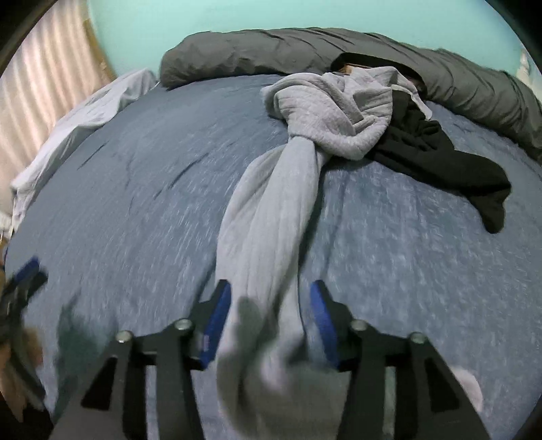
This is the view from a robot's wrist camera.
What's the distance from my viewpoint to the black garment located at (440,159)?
8.9 in
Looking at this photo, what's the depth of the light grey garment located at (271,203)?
8.1 in
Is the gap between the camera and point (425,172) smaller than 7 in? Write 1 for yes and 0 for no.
0
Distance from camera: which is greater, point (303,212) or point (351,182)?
point (351,182)
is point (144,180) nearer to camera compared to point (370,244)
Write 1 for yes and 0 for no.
0
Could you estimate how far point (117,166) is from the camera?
15.1 in
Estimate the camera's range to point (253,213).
8.8 in
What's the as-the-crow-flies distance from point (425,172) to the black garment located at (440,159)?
1.5 in
